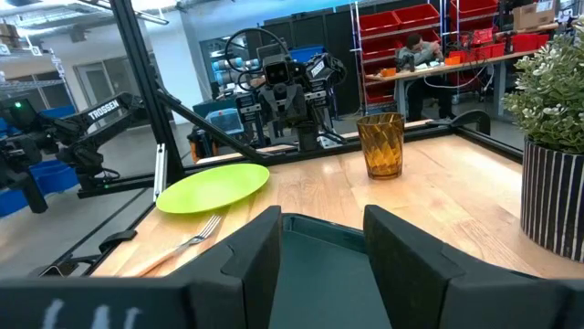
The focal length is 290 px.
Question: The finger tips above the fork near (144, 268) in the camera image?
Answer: Yes

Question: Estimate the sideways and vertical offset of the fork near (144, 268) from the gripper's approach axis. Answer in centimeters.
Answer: Left: 21.1 cm, down: 21.5 cm

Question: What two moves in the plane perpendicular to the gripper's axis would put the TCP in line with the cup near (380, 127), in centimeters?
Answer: Right: 13.9 cm, down: 6.0 cm

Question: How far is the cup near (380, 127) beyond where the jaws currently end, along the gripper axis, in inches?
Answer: ~15.6 in

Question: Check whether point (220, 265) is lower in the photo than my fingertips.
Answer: Yes

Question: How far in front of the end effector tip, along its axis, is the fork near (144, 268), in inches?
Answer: ~8.9 in

